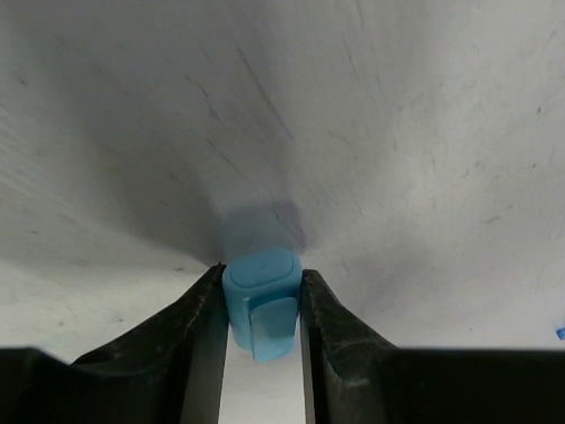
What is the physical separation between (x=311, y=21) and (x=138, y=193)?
0.058 m

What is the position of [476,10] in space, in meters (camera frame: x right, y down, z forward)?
(0.038, -0.039, 0.085)

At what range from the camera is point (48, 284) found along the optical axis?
5.31 inches

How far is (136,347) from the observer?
7.5cm

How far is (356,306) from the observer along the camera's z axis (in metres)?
0.223

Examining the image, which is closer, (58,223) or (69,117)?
(69,117)

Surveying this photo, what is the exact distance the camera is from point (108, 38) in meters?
0.072

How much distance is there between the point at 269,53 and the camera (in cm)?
8.3

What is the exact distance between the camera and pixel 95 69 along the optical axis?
7.7cm

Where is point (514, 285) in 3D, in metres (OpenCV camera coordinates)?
(0.139, 0.044, 0.259)

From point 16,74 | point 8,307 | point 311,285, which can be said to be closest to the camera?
point 16,74

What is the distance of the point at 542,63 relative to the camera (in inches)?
4.01

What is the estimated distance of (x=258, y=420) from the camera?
19.40 inches

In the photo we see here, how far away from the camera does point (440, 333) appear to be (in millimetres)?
325

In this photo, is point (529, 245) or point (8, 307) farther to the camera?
point (529, 245)

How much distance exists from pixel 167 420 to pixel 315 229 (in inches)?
3.42

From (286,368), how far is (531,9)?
27.3 cm

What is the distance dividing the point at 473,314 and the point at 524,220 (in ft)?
0.460

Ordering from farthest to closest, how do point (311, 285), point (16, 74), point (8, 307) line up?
point (8, 307), point (311, 285), point (16, 74)

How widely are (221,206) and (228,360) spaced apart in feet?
0.528

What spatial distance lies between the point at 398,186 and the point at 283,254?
0.134ft

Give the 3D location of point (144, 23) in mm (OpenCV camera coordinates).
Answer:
(-23, -31, 72)
